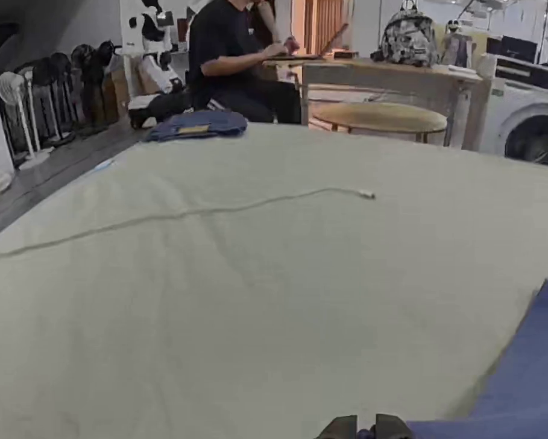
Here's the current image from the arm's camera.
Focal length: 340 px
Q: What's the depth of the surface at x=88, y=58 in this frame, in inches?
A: 151.1 inches
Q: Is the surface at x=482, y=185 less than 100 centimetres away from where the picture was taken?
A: Yes
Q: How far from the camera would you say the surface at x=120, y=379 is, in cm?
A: 29.1 centimetres
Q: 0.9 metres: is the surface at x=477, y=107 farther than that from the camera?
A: Yes
